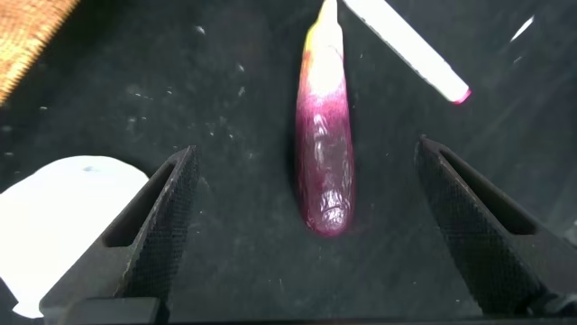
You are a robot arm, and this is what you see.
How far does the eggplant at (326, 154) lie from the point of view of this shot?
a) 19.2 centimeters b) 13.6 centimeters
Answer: a) 19.2 centimeters
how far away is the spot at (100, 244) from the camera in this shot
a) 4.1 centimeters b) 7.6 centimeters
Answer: b) 7.6 centimeters
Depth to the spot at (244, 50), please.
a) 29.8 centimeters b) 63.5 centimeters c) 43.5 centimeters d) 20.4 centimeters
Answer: d) 20.4 centimeters
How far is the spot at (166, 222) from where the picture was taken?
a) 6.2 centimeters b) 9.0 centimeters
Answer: b) 9.0 centimeters
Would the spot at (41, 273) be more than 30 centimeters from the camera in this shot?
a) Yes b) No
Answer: b) No
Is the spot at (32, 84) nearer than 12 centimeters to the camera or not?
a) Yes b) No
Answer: b) No
